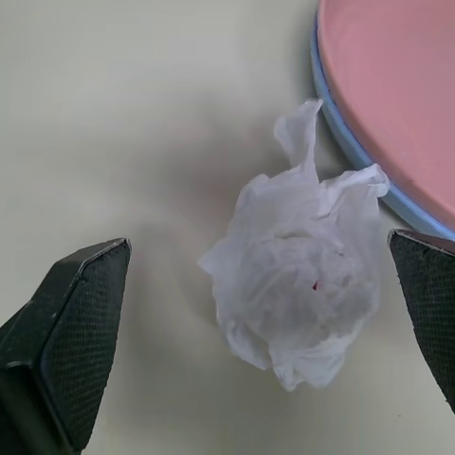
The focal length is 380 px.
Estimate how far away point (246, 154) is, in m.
0.154
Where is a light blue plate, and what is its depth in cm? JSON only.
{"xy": [341, 123], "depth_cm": 14.1}
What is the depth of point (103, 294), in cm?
8.0
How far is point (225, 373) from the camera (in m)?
0.113
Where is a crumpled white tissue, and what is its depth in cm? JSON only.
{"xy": [295, 283], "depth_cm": 9.6}
